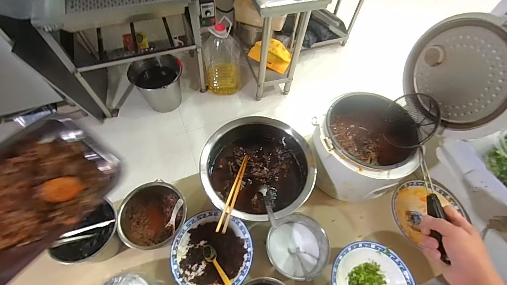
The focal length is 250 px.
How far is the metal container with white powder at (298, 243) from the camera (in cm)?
63.6
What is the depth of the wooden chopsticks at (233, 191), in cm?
62.2
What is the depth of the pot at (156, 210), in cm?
65.8
